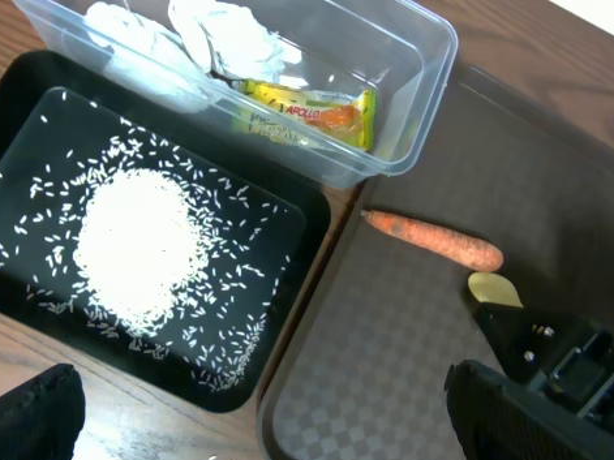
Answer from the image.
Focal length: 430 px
Operator: How far ahead, along the approach direction, is the carrot at pixel 466,249 from the gripper fingers?
Robot: 10 inches
Operator: Robot, how far are your fingertips from the black tray at pixel 55,111?
Robot: 13 inches
Operator: From the wrist camera view, is the carrot at pixel 466,249 on the gripper's left side? Reply YES or NO.
Robot: NO
